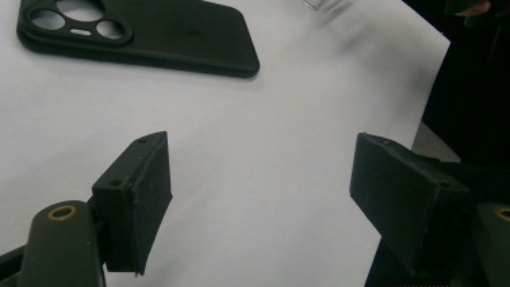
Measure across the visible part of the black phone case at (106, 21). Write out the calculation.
True size ≈ 16.2 cm
Edges: (20, 11), (251, 39)
Apparent size = sqrt((251 - 20)^2 + (39 - 11)^2) = 233 px
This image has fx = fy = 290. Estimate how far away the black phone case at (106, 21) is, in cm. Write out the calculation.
Distance = focal length * true size / apparent size = 290 * 16.2 / 233 = 20.2 cm
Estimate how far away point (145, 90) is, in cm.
19.4
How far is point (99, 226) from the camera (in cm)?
6.7
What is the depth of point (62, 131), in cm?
15.9
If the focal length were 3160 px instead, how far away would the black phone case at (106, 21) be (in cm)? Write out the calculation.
Distance = focal length * true size / apparent size = 3160 * 16.2 / 233 = 219.7 cm
